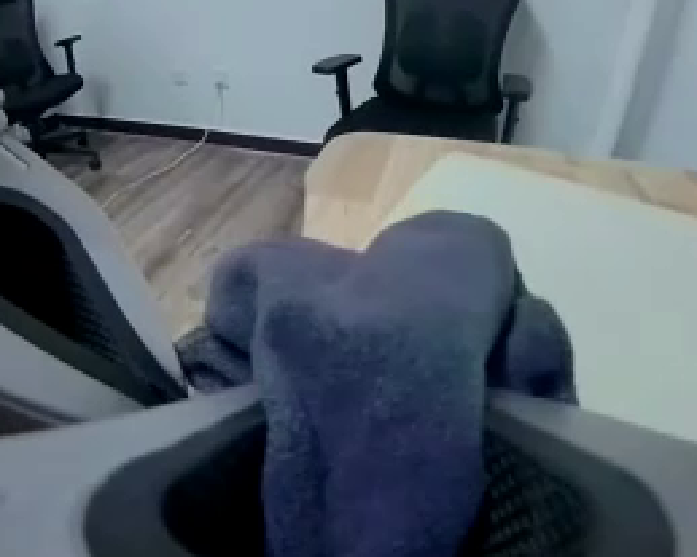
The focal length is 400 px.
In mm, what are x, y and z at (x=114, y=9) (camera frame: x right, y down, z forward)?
(-1273, -1328, 1686)

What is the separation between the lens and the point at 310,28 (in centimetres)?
154.8

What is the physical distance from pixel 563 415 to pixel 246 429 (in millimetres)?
67

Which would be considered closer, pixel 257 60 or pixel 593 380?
pixel 593 380

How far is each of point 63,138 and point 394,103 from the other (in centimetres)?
189.6

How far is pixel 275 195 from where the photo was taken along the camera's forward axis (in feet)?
5.74

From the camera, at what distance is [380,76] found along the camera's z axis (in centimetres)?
136.4

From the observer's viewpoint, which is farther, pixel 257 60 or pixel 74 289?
pixel 257 60

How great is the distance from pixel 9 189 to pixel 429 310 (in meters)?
0.13

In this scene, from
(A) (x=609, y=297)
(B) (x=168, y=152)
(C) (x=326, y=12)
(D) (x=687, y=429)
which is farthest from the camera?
(B) (x=168, y=152)

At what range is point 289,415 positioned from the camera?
0.279ft

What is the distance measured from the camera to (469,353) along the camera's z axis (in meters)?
0.09

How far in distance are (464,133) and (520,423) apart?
1.24 m

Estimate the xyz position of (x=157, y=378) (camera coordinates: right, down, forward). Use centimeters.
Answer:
(-5.4, 3.0, 11.4)

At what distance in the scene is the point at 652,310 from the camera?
155mm

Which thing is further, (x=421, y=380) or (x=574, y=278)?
(x=574, y=278)

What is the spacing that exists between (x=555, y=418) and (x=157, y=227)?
5.586 ft

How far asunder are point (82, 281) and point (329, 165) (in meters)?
0.30

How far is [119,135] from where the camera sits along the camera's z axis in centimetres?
215.7

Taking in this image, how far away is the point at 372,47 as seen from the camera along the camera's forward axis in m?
1.53

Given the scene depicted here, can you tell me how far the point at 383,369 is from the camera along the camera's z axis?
0.09 metres

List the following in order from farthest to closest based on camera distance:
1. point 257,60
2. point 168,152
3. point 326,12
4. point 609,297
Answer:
point 168,152, point 257,60, point 326,12, point 609,297

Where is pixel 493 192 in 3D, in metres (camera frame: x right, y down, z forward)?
(0.087, -0.049, 0.229)
